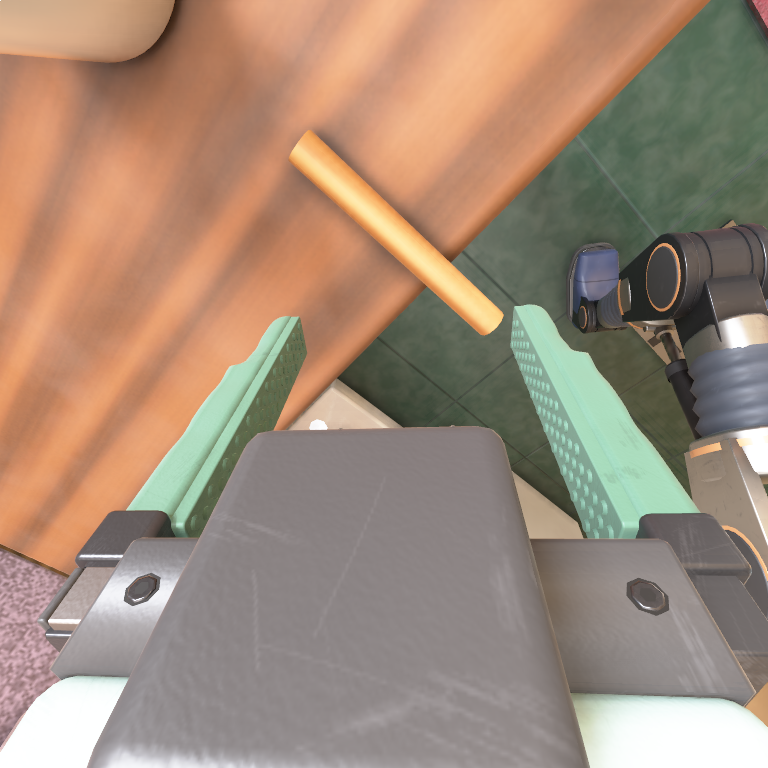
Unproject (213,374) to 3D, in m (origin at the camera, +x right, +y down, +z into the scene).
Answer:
(-0.094, -0.005, 0.235)

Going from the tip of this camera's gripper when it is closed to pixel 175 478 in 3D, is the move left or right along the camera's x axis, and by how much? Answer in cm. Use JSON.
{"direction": "left", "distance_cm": 5.4}

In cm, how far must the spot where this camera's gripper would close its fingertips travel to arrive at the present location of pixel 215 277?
10.1

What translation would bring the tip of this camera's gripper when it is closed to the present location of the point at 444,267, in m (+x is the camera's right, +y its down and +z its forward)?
(0.017, -0.029, 0.014)

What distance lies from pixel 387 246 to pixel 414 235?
1.2 cm

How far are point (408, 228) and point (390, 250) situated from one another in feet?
0.04

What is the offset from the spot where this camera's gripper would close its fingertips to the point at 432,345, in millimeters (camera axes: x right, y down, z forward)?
(118, -79, 943)

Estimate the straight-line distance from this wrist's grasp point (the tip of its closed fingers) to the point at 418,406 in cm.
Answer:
106.0

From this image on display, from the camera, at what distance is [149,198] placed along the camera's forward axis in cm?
18.6

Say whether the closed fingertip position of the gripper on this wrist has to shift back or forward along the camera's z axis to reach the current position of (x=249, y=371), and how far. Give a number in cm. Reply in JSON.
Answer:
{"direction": "back", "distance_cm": 3.7}

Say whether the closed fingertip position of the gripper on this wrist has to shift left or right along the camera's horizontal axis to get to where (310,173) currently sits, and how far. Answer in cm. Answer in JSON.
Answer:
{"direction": "left", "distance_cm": 3.7}

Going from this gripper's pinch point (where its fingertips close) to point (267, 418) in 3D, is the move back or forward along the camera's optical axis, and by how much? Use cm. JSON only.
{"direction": "back", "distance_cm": 3.9}

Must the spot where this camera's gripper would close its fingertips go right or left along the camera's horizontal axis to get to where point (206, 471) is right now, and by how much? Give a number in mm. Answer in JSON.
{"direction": "left", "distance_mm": 48}

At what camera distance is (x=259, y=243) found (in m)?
0.19

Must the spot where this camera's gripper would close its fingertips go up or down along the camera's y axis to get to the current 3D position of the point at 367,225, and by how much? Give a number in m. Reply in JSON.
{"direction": "up", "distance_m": 0.044}

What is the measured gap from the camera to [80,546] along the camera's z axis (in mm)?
334

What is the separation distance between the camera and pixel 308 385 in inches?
9.21

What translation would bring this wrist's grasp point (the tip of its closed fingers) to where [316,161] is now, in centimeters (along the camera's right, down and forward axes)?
(-3.4, -6.3, -0.6)

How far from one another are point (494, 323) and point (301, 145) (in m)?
0.11

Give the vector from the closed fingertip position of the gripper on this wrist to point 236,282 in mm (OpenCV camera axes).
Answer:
(-79, -28, 37)
